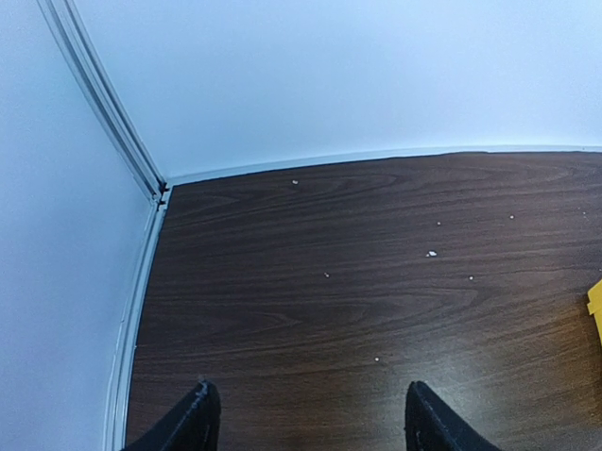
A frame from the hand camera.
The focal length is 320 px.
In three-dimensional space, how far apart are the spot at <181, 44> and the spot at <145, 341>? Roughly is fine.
15in
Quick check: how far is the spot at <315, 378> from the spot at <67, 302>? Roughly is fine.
12in
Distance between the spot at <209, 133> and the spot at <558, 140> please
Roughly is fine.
25in
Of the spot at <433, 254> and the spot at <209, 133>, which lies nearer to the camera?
the spot at <433, 254>
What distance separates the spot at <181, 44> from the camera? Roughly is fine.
14in
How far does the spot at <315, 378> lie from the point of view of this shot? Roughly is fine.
11in
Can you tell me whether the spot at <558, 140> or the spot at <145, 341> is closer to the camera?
the spot at <145, 341>
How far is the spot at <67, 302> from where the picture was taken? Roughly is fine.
12in
